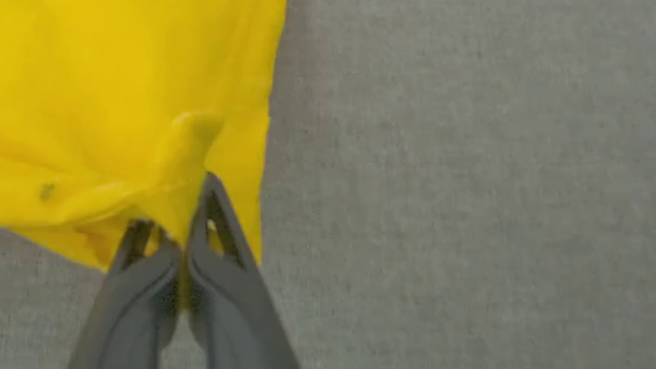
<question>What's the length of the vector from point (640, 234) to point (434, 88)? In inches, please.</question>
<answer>3.0 inches.</answer>
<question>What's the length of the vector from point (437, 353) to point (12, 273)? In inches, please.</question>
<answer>5.3 inches.</answer>
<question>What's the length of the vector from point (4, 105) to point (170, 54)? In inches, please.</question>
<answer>2.4 inches.</answer>
